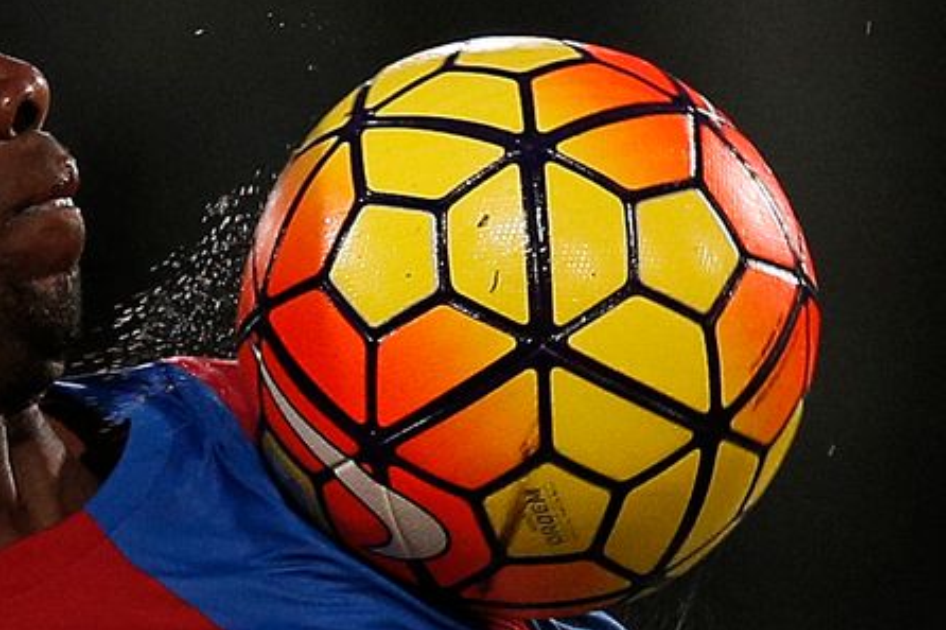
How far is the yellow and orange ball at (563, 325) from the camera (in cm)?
626.8
